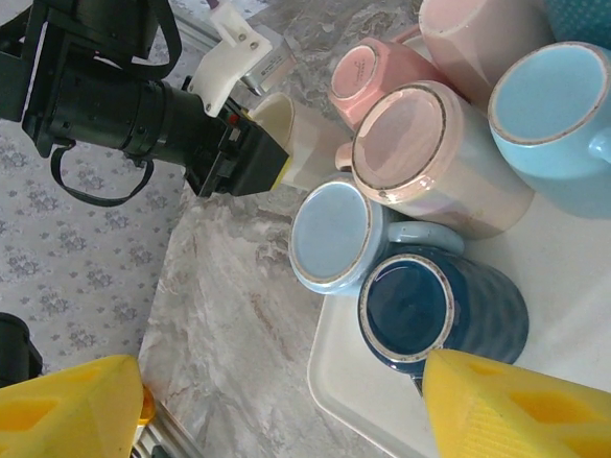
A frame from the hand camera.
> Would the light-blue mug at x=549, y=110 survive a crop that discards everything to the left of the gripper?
yes
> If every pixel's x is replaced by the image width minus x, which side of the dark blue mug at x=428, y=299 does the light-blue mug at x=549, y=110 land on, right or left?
left
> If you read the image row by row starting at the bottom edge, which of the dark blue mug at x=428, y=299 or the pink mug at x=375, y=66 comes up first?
the dark blue mug
